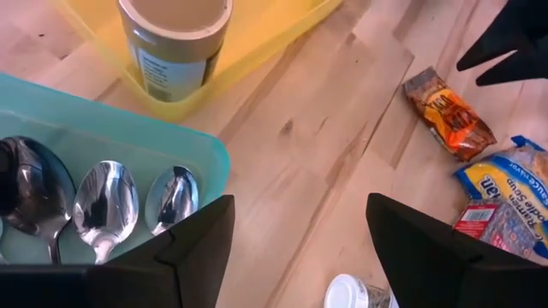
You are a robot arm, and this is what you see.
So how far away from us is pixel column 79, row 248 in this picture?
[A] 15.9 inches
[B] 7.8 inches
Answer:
B
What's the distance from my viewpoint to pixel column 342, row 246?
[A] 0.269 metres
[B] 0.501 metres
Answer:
A
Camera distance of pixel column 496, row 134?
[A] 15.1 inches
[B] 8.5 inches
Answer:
A
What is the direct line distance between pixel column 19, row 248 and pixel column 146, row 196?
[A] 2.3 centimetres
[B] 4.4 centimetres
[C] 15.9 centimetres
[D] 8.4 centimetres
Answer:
D
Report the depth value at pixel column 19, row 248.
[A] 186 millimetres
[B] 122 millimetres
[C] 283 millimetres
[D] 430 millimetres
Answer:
A
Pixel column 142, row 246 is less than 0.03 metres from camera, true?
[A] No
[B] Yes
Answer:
A
